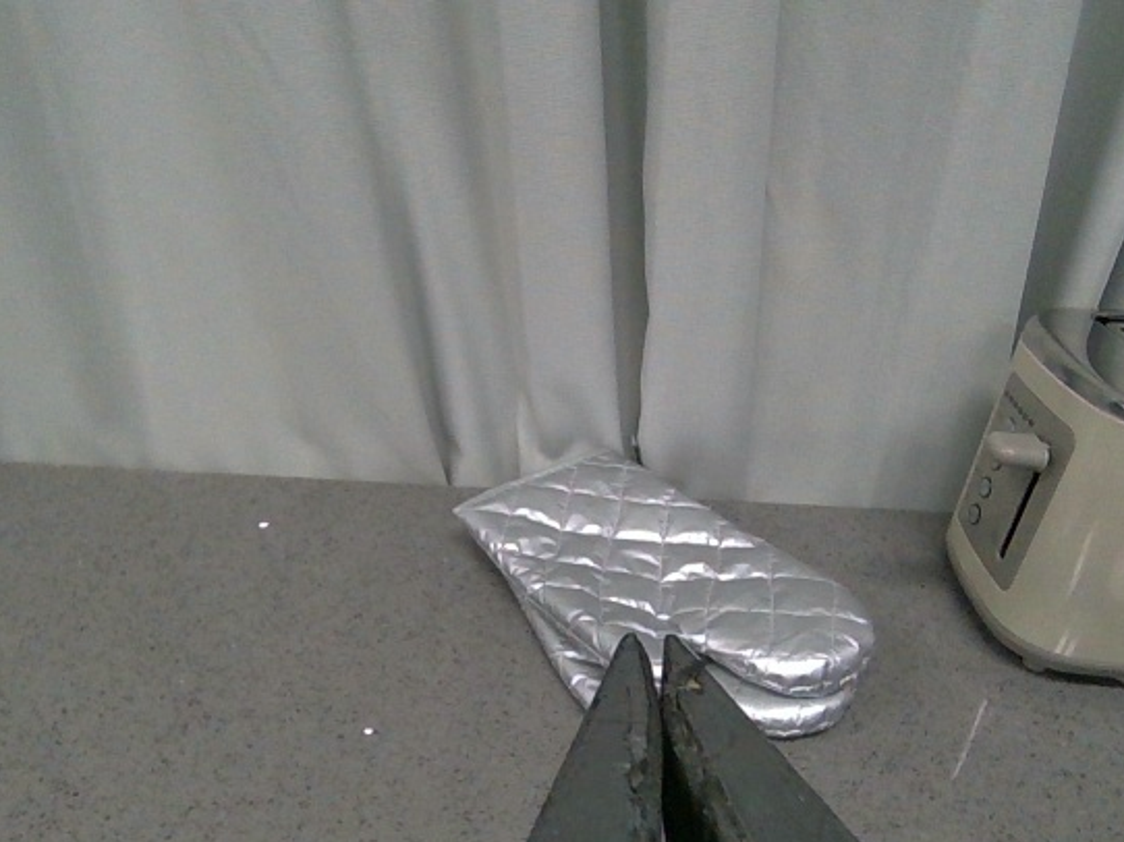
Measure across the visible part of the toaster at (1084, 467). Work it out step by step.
Actual size ≈ 22.1 cm
Edges: (1084, 312), (1084, 672)
Size in pixels = 672 - 312 = 360 px
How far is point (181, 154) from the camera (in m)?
0.55
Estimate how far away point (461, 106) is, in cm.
53.4
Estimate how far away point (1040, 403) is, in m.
0.47
